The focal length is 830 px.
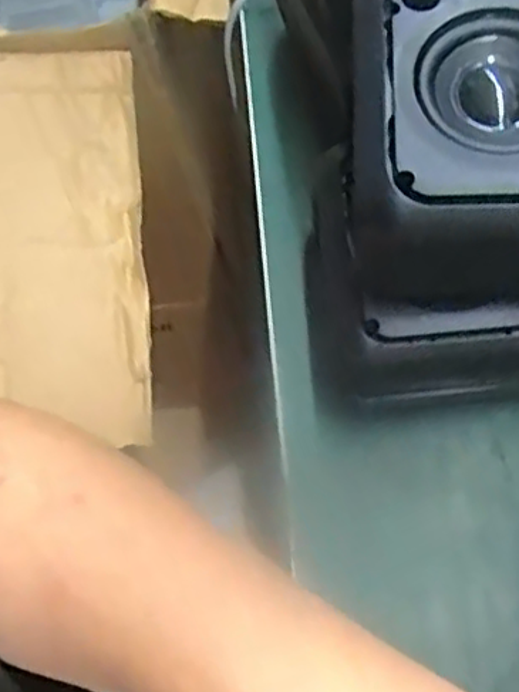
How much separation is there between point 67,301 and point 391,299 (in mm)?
184

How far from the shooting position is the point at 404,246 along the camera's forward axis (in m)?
0.235

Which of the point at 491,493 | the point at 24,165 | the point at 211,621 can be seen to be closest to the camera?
the point at 211,621

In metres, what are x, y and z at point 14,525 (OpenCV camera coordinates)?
(-0.072, 0.053, 0.256)

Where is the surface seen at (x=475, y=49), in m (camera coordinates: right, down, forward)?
(0.061, -0.084, 0.229)

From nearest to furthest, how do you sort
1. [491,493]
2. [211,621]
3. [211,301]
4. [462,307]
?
[211,621] < [462,307] < [491,493] < [211,301]

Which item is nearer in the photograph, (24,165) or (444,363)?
(444,363)

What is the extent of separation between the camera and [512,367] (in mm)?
276

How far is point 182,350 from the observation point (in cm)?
84.9

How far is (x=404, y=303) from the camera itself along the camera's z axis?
261 millimetres

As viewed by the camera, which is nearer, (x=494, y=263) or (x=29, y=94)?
(x=494, y=263)

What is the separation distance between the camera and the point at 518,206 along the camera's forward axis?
8.29 inches

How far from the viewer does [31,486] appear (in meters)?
0.265

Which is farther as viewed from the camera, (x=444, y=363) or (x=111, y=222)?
(x=111, y=222)

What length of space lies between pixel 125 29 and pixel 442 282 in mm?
241

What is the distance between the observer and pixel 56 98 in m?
0.418

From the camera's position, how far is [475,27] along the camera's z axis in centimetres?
22.9

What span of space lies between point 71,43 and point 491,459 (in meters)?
0.285

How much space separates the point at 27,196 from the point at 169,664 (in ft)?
0.795

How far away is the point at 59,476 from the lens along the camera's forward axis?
26.8 cm

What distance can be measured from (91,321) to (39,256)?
38mm

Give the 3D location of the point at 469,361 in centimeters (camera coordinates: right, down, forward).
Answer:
(7.0, 0.5, 27.0)

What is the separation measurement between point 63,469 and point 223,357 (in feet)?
1.933
